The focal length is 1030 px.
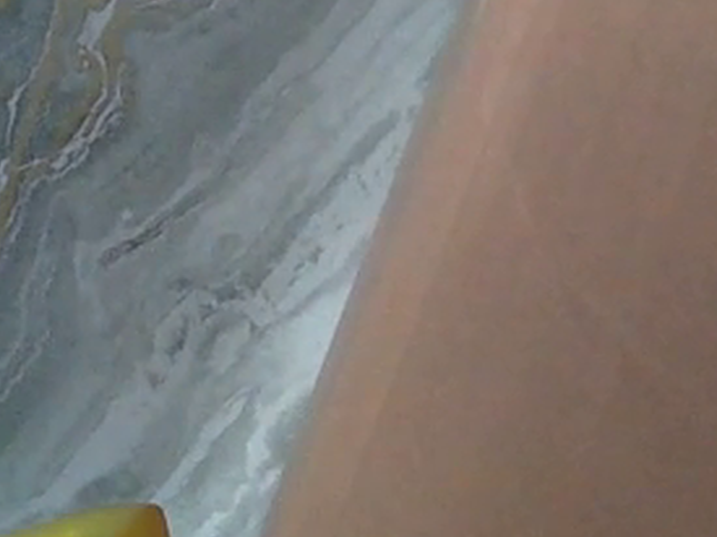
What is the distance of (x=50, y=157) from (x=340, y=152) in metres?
0.048

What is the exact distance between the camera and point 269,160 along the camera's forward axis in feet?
0.585

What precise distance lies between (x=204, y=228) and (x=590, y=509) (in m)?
0.118

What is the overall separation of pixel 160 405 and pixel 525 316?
0.119m

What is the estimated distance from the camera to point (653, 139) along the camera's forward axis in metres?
0.071

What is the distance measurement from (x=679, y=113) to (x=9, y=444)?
0.465 feet

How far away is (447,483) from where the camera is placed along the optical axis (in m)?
0.077

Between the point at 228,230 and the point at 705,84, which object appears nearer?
the point at 705,84

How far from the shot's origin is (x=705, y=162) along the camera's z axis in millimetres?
68

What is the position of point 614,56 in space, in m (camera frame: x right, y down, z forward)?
(0.019, -0.016, 0.073)

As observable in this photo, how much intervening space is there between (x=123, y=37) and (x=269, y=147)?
0.030 meters

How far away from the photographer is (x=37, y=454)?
7.10 inches

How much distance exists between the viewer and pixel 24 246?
175mm

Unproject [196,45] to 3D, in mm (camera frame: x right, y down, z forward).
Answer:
(-27, -38, 174)

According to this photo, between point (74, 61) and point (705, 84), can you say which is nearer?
point (705, 84)

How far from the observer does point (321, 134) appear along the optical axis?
179 mm

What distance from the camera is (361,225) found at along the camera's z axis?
7.20 inches

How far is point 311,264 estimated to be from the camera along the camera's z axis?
18.2 centimetres

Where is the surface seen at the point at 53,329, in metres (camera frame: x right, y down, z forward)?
(-0.050, 0.010, 0.178)
